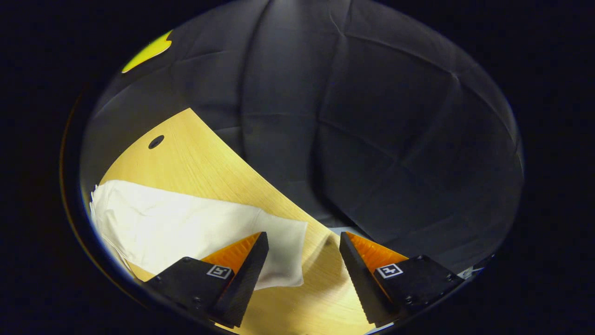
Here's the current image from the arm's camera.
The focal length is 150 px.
The estimated depth of the spot at pixel (255, 94) from the camera is 42.2 cm.
Between the spot at pixel (231, 203) and the spot at pixel (209, 89), the object deeper in the scene is the spot at pixel (209, 89).
In the comparison between the spot at pixel (379, 148) and the spot at pixel (182, 205), the closer to the camera is the spot at pixel (182, 205).
Going straight from the spot at pixel (244, 224) to the spot at pixel (182, 205) covers 10.0 cm.
The camera depth at the spot at pixel (242, 142) is 56.3 cm.
The spot at pixel (244, 224) is at a depth of 14.6 cm.
The vector from the spot at pixel (255, 94) to the spot at pixel (231, 203) has a length of 42.7 cm.
